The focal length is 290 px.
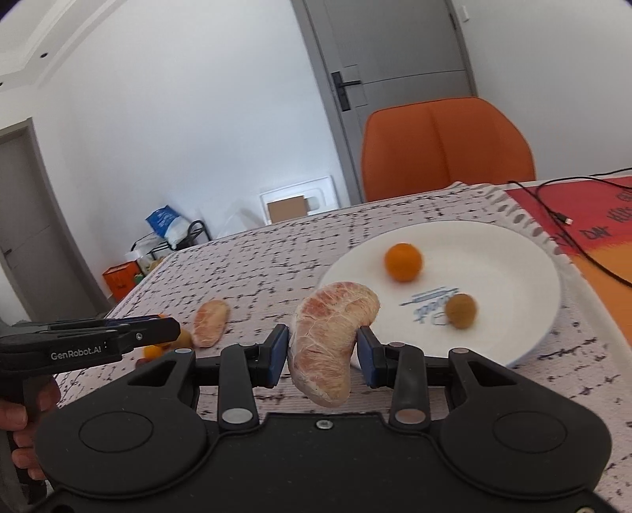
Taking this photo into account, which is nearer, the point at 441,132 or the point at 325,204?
the point at 441,132

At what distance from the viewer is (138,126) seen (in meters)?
1.623

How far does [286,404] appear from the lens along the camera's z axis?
0.200 meters

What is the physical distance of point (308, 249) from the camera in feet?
1.369

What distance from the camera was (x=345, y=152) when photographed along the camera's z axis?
1613 mm

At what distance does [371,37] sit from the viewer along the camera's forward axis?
126.0cm

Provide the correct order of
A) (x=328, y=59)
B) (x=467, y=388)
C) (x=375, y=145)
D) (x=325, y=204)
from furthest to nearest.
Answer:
(x=325, y=204) → (x=328, y=59) → (x=375, y=145) → (x=467, y=388)

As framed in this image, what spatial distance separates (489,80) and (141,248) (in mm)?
2463

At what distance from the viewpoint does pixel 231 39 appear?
132.4 cm

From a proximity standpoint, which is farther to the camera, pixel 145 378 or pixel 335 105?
pixel 335 105

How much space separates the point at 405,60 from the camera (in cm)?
130.3

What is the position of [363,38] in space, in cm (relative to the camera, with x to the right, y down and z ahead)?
(21.4, -121.4, 127.0)

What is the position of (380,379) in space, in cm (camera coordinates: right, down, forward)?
(1.9, 3.9, 9.2)

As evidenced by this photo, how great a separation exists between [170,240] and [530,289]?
6.495 ft

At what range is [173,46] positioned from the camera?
1337 millimetres

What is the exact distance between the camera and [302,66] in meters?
1.390

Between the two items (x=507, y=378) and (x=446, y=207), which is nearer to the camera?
(x=507, y=378)

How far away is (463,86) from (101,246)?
3.086 m

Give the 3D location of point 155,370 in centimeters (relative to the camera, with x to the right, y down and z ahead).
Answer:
(-5.0, 3.3, 7.3)

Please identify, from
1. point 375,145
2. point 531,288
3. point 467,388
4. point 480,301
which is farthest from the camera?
point 375,145

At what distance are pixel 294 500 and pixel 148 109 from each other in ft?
7.263

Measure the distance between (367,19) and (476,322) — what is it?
66.93 inches

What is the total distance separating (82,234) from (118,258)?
45.7 centimetres
